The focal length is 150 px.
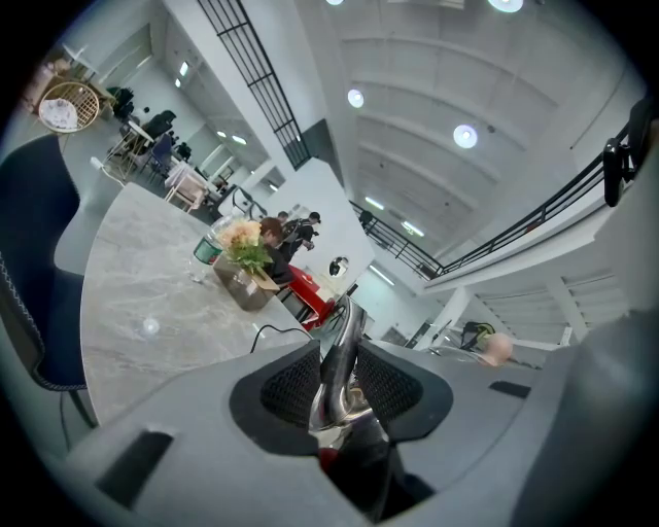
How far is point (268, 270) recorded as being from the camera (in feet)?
3.902

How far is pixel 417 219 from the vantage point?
5.208 metres

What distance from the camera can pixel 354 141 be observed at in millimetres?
5126

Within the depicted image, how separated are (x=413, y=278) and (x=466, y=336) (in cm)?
358.9

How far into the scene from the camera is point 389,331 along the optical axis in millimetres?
4815

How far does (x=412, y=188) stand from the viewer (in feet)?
15.215

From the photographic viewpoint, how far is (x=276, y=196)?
14.482 feet

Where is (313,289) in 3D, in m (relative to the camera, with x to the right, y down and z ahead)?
(-0.211, 0.275, 1.597)

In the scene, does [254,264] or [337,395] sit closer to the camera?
[337,395]

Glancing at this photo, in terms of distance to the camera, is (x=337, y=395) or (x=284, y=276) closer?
(x=337, y=395)

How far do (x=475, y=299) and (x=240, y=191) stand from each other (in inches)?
234.06

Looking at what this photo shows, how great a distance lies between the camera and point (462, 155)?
2.829 m

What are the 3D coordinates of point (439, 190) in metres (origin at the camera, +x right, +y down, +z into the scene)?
(3.217, -2.225, 3.989)

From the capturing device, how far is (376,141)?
4.433 meters

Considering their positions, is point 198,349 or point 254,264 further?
point 254,264

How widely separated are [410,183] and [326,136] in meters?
3.423

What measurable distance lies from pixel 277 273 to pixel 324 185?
3.937 meters
